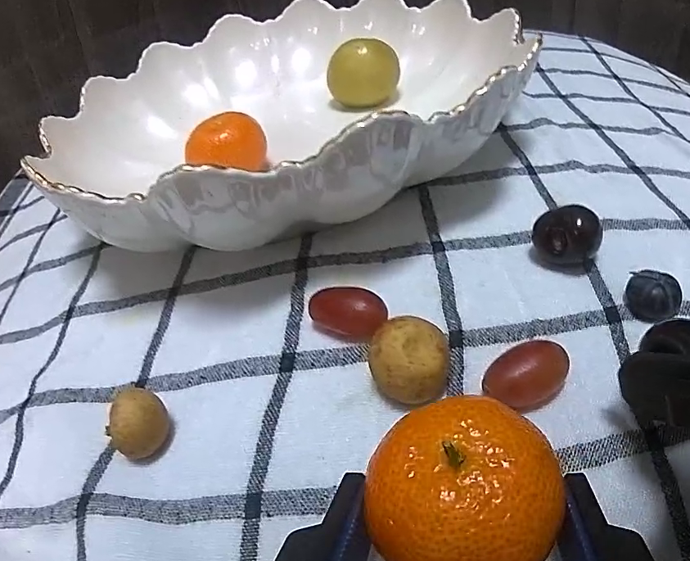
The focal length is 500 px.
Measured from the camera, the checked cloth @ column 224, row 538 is 13.0 cm away.
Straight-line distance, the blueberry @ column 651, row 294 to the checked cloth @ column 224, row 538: 16.4 cm.
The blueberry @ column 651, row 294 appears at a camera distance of 15.6 cm.
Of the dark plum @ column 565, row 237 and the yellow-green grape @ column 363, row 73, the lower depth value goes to the dark plum.
